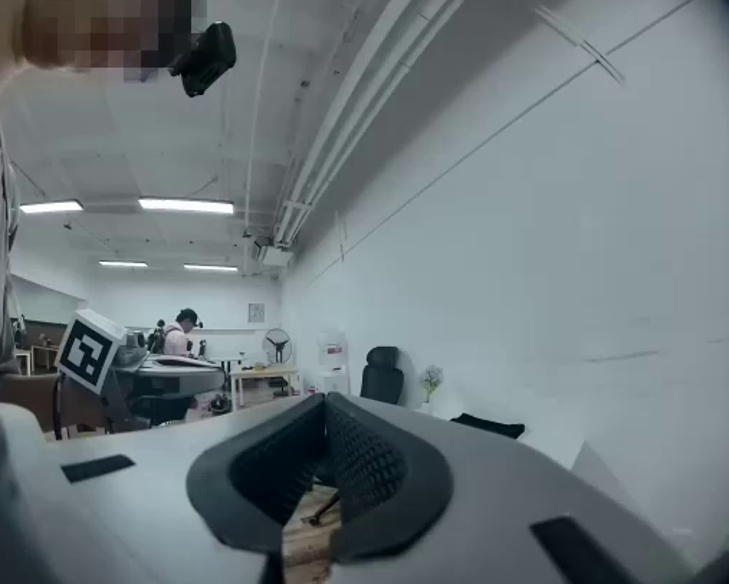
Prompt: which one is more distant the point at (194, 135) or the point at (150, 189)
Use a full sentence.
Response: Seen from the camera, of the point at (194, 135) and the point at (150, 189) the further one is the point at (150, 189).

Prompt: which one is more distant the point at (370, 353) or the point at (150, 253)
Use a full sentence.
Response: Seen from the camera, of the point at (370, 353) and the point at (150, 253) the further one is the point at (150, 253).

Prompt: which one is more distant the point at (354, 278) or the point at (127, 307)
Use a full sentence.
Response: Seen from the camera, of the point at (354, 278) and the point at (127, 307) the further one is the point at (127, 307).

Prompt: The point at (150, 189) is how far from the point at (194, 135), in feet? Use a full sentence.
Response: The segment joining the point at (194, 135) and the point at (150, 189) has a length of 4.9 feet.

